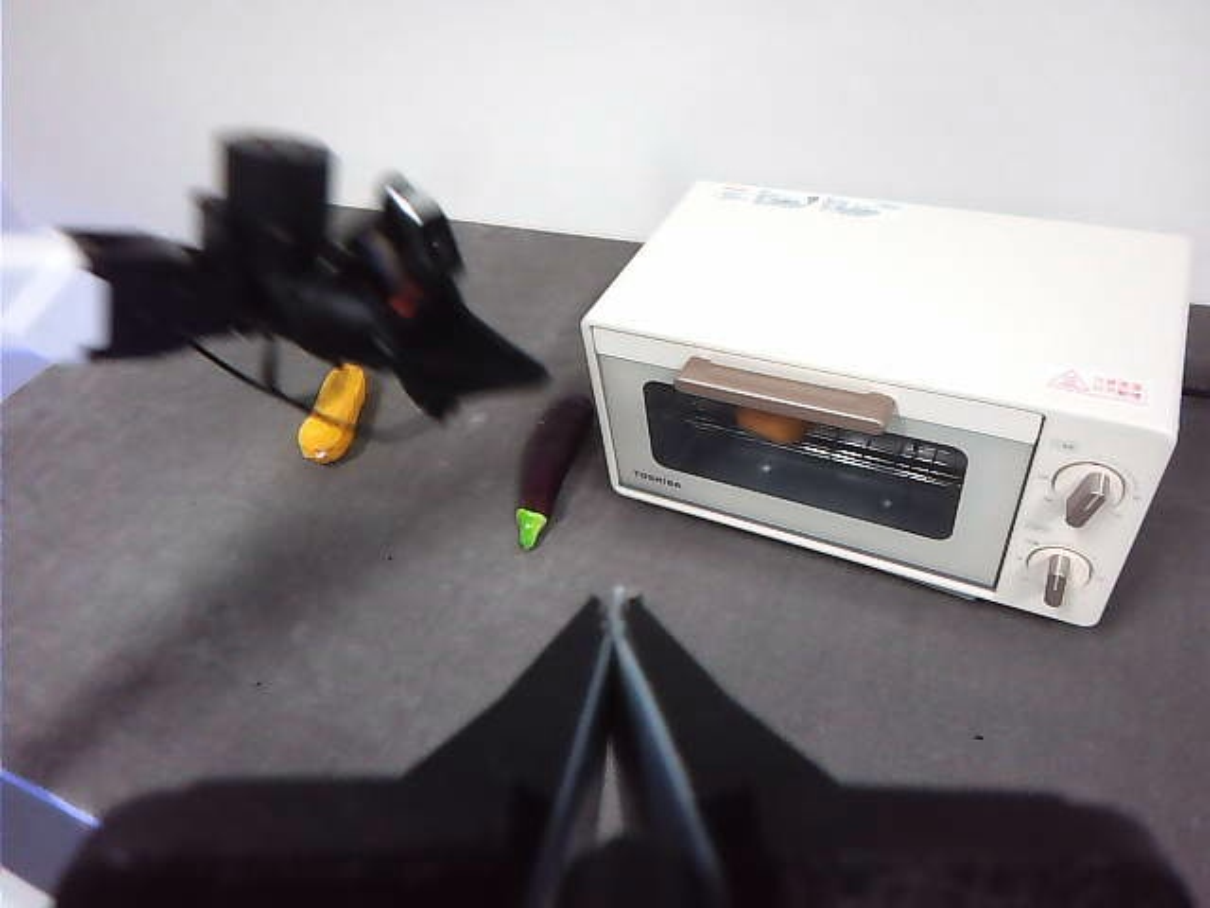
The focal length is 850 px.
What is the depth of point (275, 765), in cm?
58.8
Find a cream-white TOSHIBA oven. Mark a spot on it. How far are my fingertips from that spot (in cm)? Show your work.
Where the fingertips would meet: pixel (626, 656), depth ~ 12.3 cm
Cream-white TOSHIBA oven: pixel (931, 396), depth ~ 50.1 cm
Ahead = object depth - fingertip depth = 50.1 - 12.3 = 37.8 cm
Right of the fingertips ~ 18.1 cm
Down from the fingertips ~ -6.2 cm
Total distance = sqrt(ahead**2 + right**2 + down**2) = sqrt(37.8**2 + 18.1**2 + (-6.2)**2) = 42.4 cm
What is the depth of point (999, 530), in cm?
54.8
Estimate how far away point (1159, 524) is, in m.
0.657
